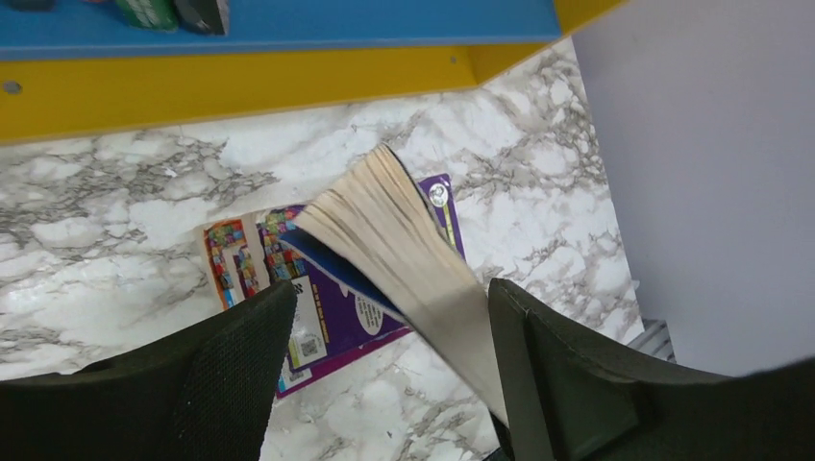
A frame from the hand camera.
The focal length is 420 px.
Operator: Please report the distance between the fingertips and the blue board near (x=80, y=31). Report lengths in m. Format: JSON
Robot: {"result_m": 0.207}
